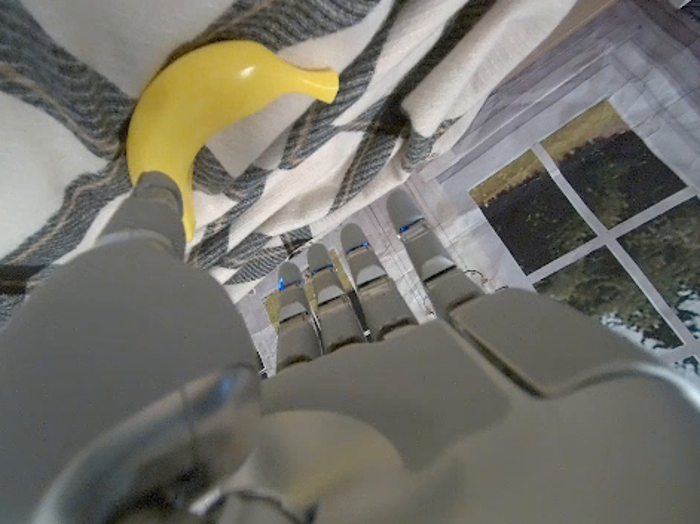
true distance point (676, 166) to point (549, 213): 11.7 cm
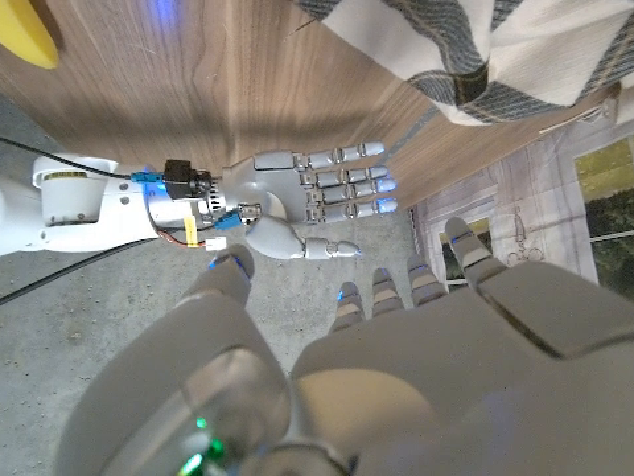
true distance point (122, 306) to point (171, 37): 63.2 cm
